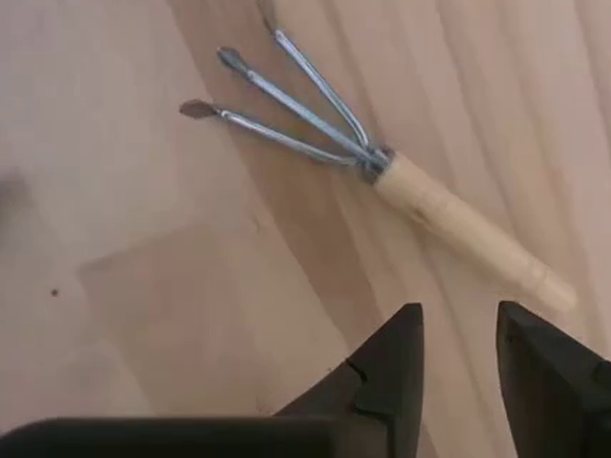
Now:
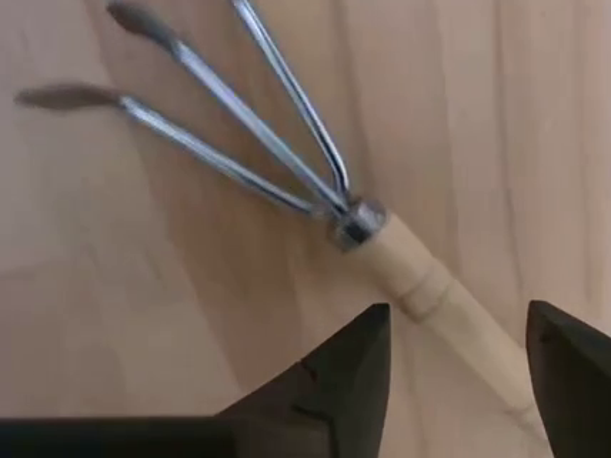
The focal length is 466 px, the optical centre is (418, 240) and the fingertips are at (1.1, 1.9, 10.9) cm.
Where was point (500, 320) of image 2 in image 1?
[492, 220]
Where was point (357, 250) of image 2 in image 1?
[379, 179]
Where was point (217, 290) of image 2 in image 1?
[295, 228]
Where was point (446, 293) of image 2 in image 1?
[445, 201]
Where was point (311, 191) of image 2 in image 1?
[345, 148]
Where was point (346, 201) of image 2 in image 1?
[367, 150]
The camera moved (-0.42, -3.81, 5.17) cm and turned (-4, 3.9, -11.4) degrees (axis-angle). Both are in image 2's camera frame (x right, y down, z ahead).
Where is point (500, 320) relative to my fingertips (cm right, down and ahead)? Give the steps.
Match in image 1: (492, 220)
Lens distortion: small
With the camera's turn undone = (492, 220) rotated by (4, -3.9, 11.4) degrees = (466, 200)
Parallax in y = 200 - 320 = -120 px
Pixels from centre = 200 - 240 = -40 px
Depth = (focal length × move down - pixels from centre × move ahead) / parallax = (466 × (-3.81) - (-40) × 5.17) / (-120) = (-1775.46 - (-206.8)) / (-120) = -1568.66 / (-120) = 13.1 cm
Right of the camera = (x - centre x) × depth / focal length = (500 - 418) × 13.1 / 466 = 2.3 cm
Down from the camera = (y - centre y) × depth / focal length = (320 - 240) × 13.1 / 466 = 2.2 cm
From the fingertips = (right, down, depth) - fingertips = (2.3, 2.2, 13.1) - (1.1, 1.9, 10.9) = (1.2, 0.3, 2.2) cm
Between the fingers? no
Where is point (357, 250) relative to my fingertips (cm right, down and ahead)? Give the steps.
Match in image 1: (379, 179)
Lens distortion: small
With the camera's turn undone = (379, 179) rotated by (4, -3.9, 11.4) degrees = (363, 135)
Parallax in y = 135 - 250 = -115 px
Pixels from centre = 135 - 240 = -105 px
Depth = (focal length × move down - pixels from centre × move ahead) / parallax = (466 × (-3.81) - (-105) × 5.17) / (-115) = (-1775.46 - (-542.85)) / (-115) = -1232.61 / (-115) = 10.7 cm
Right of the camera = (x - centre x) × depth / focal length = (357 - 418) × 10.7 / 466 = -1.4 cm
Down from the camera = (y - centre y) × depth / focal length = (250 - 240) × 10.7 / 466 = 0.2 cm
From the fingertips = (right, down, depth) - fingertips = (-1.4, 0.2, 10.7) - (1.1, 1.9, 10.9) = (-2.5, -1.7, -0.2) cm
Between the fingers? maybe
